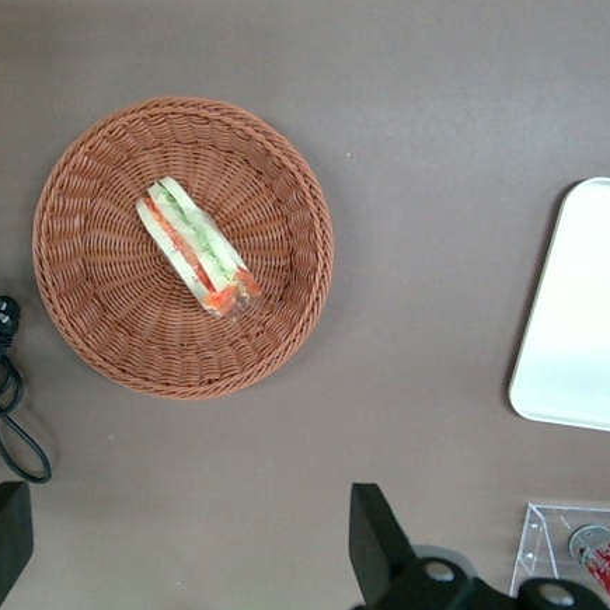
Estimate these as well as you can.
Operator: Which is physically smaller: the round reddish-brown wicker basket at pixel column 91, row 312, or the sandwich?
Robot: sandwich
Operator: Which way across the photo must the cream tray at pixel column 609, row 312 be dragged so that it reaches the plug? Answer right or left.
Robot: left
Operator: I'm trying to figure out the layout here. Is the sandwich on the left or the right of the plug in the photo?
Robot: right
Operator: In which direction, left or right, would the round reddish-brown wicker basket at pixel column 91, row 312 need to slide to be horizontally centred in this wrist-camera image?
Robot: right
